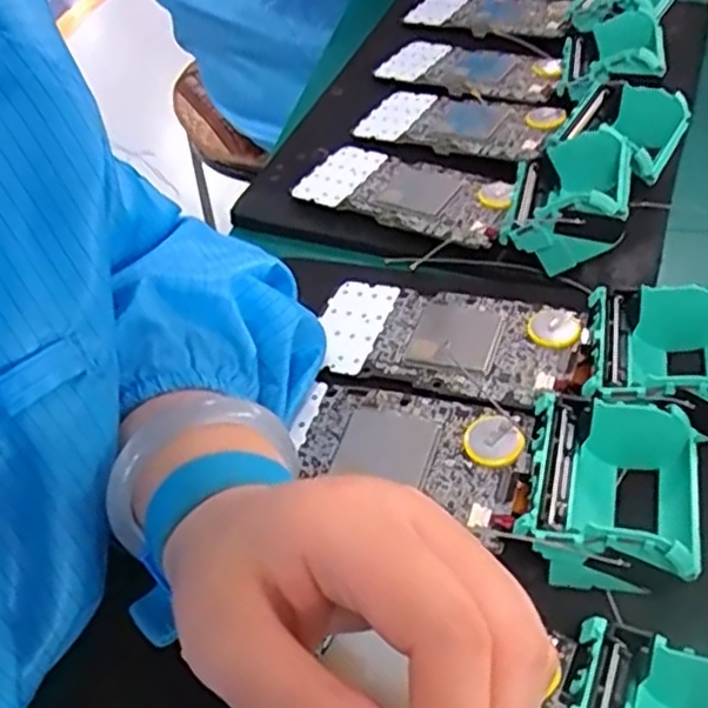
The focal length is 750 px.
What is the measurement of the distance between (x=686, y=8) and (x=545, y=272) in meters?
0.318

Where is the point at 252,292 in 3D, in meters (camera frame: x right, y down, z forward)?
(-0.042, -0.025, 0.307)

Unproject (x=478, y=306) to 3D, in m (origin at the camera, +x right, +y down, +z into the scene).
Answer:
(0.062, -0.024, 0.378)

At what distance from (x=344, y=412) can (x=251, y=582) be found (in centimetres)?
16.9

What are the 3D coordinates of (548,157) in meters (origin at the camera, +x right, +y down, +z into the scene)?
(0.110, -0.112, 0.426)

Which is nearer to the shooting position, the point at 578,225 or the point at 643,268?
the point at 578,225

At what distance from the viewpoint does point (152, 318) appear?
27.9 cm

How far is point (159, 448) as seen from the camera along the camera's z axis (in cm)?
25.7

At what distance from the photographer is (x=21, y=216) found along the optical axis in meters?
0.230

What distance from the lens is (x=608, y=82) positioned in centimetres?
46.4

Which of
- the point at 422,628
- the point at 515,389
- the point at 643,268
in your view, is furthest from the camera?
the point at 643,268

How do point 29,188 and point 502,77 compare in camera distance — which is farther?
point 502,77

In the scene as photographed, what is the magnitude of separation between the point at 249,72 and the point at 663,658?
76.6 cm

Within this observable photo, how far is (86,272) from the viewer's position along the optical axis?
23.7 centimetres

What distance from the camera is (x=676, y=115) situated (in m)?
0.441

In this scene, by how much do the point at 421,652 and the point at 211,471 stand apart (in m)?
0.110

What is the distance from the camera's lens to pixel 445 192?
1.461 feet

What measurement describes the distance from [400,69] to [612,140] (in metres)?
0.204

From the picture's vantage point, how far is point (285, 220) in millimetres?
451

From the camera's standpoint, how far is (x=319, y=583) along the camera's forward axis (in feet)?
0.545

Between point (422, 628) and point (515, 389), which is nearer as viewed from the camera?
point (422, 628)

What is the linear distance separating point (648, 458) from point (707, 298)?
8.4 cm

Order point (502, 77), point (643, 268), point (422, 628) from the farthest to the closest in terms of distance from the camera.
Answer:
point (502, 77), point (643, 268), point (422, 628)
